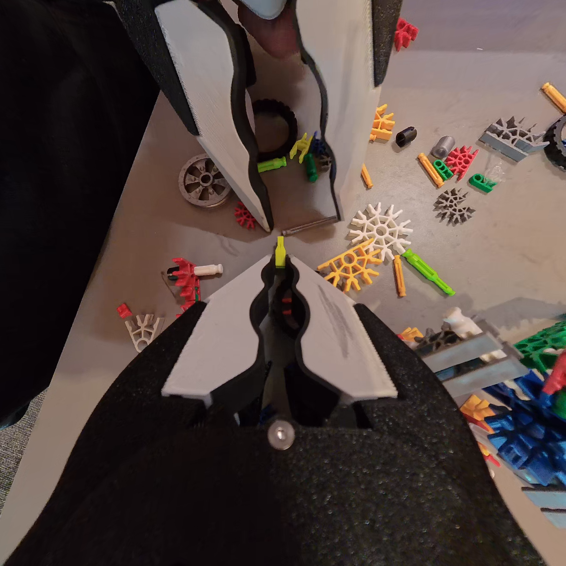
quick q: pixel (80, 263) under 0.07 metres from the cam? No
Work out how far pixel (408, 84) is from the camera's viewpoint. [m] 0.167 metres
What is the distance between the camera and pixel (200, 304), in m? 0.095 metres
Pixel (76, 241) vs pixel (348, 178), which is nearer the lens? Pixel (348, 178)
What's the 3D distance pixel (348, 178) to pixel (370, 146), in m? 0.066 metres
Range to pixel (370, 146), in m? 0.163 metres
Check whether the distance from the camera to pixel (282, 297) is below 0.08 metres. No
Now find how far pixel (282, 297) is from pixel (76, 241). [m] 0.136 metres
